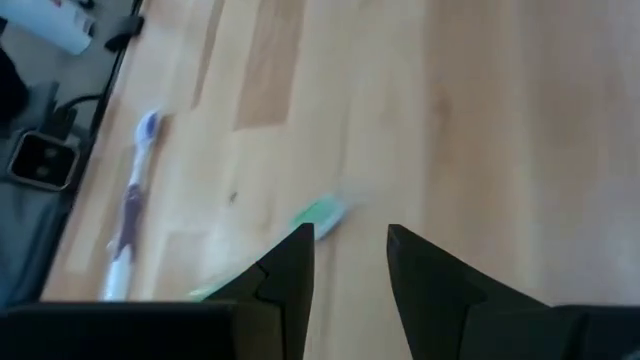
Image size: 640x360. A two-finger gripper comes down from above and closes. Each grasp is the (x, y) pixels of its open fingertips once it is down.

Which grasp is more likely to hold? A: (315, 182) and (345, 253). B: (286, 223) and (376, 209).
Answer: A

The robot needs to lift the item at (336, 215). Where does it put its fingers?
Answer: [[313, 195], [336, 241]]

